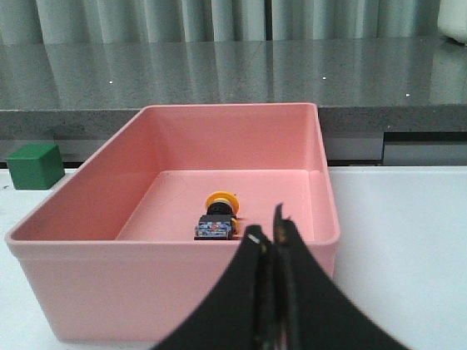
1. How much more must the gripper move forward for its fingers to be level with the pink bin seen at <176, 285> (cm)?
14.3 cm.
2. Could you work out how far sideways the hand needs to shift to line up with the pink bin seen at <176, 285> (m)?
0.067 m left.
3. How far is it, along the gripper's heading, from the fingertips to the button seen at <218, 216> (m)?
0.274 m.
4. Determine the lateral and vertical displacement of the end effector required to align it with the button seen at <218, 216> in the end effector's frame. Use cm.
5.2 cm left, then 15.1 cm down.
